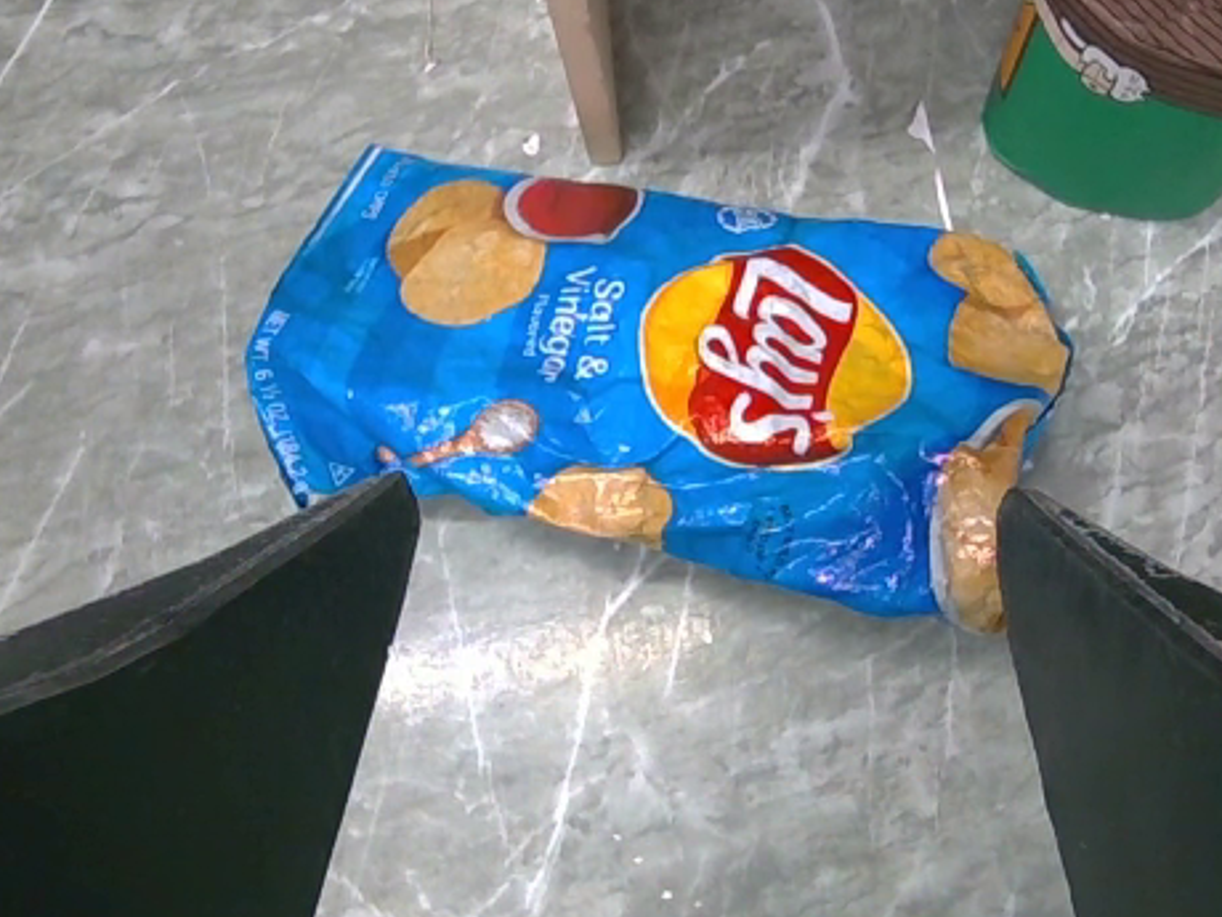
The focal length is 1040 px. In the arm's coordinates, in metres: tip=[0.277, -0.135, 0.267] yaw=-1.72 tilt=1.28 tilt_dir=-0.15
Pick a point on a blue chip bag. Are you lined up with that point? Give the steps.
Blue chip bag: at (755, 392)
Where the gripper would land if lowered straight down: (717, 700)
Gap right in the image ≈ 0.011 m
Gap up in the image ≈ 0.093 m
Image right, in the arm's axes = (cos(yaw), sin(yaw)) = (cos(-1.72), sin(-1.72)) = (-0.149, -0.989)
Image up, in the arm's axes = (-sin(yaw), cos(yaw)) = (0.989, -0.149)
Move = gap right × image right + gap up × image up = 0.011 × (-0.149, -0.989) + 0.093 × (0.989, -0.149) = (0.090, -0.025) m
New position = tip + move = (0.277, -0.135) + (0.090, -0.025) = (0.367, -0.160) m
Distance to move = √(0.090² + (-0.025)²) = 0.093 m
Lined up (within 0.02 m)? 0.093 ≥ 0.02, so no
